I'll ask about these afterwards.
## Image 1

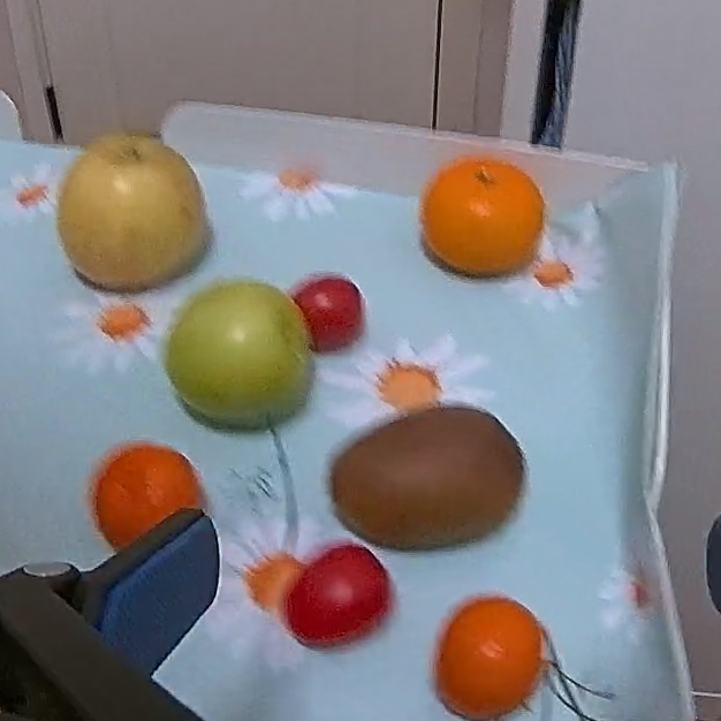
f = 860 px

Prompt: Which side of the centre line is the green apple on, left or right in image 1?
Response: left

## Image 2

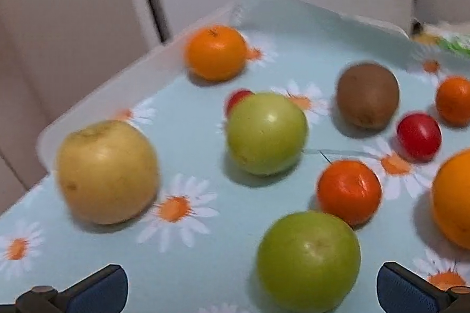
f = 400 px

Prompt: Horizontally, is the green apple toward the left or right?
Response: right

